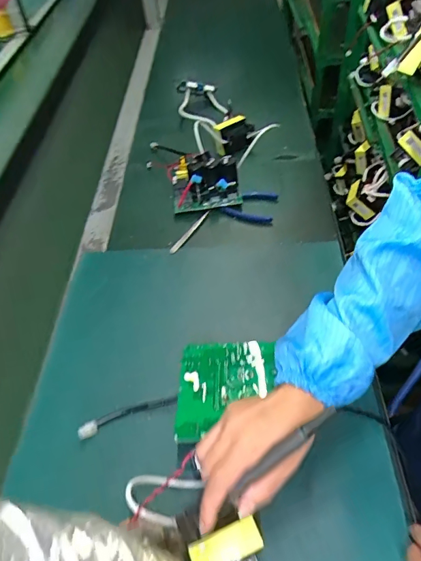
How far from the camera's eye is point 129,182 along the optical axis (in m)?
0.79

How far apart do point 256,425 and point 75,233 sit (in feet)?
4.70

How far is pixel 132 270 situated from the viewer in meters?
0.66

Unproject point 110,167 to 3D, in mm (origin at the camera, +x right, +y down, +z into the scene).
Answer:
(-206, -233, 862)

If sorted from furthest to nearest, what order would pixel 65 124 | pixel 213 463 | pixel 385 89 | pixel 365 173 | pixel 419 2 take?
1. pixel 65 124
2. pixel 365 173
3. pixel 385 89
4. pixel 419 2
5. pixel 213 463

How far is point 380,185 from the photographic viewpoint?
82.2 centimetres

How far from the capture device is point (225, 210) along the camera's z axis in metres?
0.73

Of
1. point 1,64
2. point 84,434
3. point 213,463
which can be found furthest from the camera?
point 1,64

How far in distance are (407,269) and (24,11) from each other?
4.230 ft

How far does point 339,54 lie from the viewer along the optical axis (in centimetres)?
100.1

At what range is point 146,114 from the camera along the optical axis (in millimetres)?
1167

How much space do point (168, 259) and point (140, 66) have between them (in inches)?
28.95

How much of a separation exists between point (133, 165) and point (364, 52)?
568 mm

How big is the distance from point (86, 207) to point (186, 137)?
2.621ft

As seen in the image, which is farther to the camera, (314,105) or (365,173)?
(314,105)

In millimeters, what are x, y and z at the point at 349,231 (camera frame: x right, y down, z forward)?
(340, -121, 1031)

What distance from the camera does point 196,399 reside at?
0.46 metres

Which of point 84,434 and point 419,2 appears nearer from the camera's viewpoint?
point 84,434

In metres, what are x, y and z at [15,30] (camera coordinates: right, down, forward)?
(-0.573, -0.735, 1.234)

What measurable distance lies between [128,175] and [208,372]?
46.9 centimetres

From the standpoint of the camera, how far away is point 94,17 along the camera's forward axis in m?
1.34

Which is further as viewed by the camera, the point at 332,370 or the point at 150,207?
the point at 150,207

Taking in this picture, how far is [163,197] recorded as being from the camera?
0.76 metres
